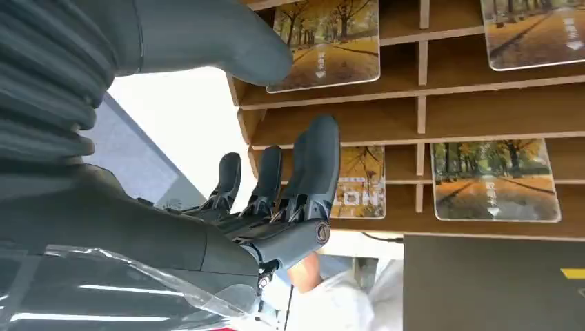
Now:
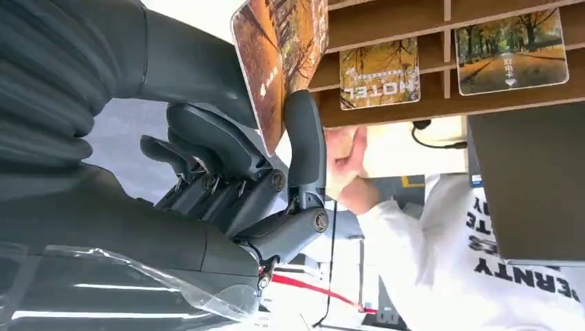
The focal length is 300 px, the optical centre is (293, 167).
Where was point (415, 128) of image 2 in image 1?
hidden
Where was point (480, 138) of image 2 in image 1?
[417, 248]
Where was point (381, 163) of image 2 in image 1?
[334, 243]
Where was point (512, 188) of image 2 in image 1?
[436, 314]
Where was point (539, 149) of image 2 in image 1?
[464, 272]
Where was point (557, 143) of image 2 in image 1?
[479, 269]
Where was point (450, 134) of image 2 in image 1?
hidden
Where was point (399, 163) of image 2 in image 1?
[351, 245]
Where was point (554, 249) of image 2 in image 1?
out of view
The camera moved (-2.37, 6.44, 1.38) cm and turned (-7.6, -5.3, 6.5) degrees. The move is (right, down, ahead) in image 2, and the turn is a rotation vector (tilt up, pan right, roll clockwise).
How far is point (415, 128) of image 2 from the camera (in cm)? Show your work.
In image 1: hidden, so can't triangulate
Depth by eye ≈ 44.1 cm
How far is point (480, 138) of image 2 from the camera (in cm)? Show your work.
In image 1: (417, 248)
Lens distortion: small
Without the rotation = (417, 248) rotated by (7.6, 5.3, -6.5) degrees = (454, 193)
Parallax in y = 193 − 138 = 55 px
Pixels from centre = 193 − 167 = 26 px
Depth = (focal length × move down − pixels from centre × move ahead) / parallax = (300 × 6.44 − 26 × 1.38) / 55 = (1932 − 35.88) / 55 = 1896.12 / 55 = 34.5 cm
